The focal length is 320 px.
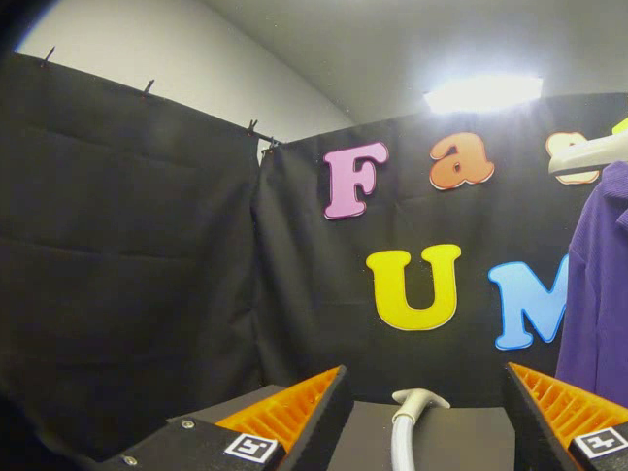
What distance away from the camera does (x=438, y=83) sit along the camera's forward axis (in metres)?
2.443

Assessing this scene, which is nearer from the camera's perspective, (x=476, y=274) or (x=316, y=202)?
(x=476, y=274)

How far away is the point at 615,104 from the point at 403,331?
1299 millimetres

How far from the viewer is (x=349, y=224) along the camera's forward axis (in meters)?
1.114

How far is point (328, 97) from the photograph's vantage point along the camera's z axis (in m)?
2.745

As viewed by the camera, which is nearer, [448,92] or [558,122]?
[558,122]

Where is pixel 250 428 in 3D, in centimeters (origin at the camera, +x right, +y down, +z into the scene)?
(-3.0, 7.7, 9.4)

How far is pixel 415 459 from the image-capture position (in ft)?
0.989

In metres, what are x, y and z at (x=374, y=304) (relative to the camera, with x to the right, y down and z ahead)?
(0.186, 0.256, 0.995)

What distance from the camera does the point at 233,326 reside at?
1.087 m

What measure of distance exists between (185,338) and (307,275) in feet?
1.670

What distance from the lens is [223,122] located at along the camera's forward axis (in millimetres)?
1279

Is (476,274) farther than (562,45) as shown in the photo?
No

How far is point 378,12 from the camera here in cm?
163.9

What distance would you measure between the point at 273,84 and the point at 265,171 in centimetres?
115.6

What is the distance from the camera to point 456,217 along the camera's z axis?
0.927 metres

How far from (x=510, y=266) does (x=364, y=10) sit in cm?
205.7
